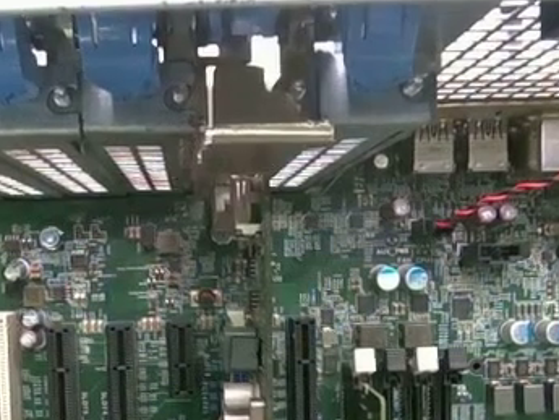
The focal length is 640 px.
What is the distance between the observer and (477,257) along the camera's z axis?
23.0 cm

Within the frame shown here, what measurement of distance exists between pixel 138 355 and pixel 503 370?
5.02 inches

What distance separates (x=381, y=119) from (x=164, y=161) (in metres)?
0.052

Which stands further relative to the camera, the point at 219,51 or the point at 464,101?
the point at 464,101

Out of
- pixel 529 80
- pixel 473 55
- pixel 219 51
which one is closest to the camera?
pixel 219 51

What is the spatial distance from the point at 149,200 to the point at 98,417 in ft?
0.252

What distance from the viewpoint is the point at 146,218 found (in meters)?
0.216

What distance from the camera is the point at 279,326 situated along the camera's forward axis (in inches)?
8.58

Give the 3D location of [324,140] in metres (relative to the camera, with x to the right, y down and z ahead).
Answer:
(0.008, -0.012, 0.117)

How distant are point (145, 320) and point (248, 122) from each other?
11.9 centimetres

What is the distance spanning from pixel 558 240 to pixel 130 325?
0.152 metres

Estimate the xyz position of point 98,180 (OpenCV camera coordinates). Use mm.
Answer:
(-50, -8, 172)

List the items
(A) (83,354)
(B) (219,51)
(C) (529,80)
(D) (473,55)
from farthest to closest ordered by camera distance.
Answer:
1. (A) (83,354)
2. (C) (529,80)
3. (D) (473,55)
4. (B) (219,51)

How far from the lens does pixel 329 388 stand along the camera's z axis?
0.220 m

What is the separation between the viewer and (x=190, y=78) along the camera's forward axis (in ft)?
0.370

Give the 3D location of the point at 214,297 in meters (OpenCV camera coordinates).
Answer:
(-0.022, 0.030, 0.217)

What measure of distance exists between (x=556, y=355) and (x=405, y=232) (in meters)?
0.069

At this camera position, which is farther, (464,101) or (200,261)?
(200,261)

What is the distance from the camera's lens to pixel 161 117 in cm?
11.2

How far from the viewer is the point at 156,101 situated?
11.2 cm

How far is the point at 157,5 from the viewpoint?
2.83 inches

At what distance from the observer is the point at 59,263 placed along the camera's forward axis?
0.691 feet

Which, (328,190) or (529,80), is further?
(328,190)
